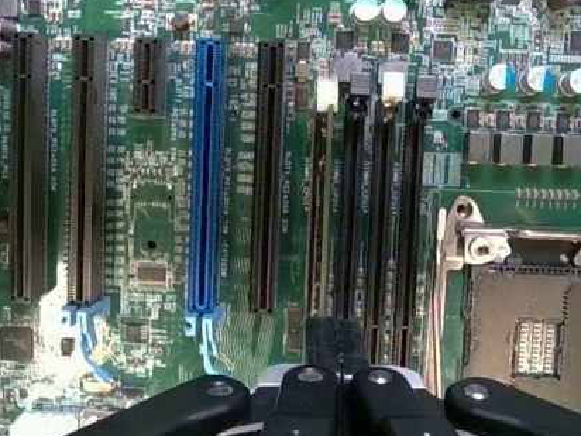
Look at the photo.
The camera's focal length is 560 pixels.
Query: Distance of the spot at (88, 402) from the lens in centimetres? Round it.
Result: 20 cm
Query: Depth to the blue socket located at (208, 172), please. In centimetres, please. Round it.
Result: 18 cm
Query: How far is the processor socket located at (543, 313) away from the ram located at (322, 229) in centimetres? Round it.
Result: 8 cm
